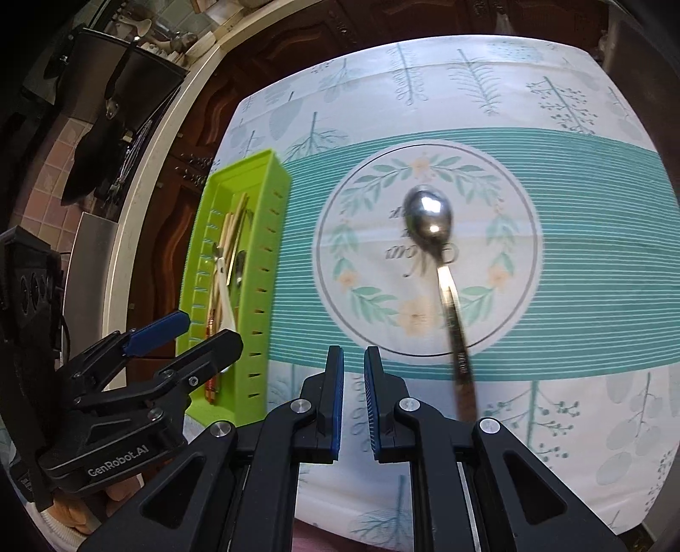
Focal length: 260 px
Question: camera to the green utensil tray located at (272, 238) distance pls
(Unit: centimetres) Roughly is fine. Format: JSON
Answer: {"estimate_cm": 25}

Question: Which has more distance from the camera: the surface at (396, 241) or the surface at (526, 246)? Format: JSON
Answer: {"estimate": "surface at (396, 241)"}

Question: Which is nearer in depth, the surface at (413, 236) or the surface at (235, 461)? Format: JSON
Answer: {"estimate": "surface at (235, 461)"}

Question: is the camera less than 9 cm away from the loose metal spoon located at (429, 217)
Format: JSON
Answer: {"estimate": false}

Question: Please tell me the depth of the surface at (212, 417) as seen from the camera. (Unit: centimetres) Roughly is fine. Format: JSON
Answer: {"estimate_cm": 24}

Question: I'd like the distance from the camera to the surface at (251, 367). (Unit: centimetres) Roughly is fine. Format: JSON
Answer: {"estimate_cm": 22}

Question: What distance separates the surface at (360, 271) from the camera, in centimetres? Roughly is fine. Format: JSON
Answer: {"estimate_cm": 22}

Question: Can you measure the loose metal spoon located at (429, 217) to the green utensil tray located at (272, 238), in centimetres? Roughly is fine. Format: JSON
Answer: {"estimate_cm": 15}

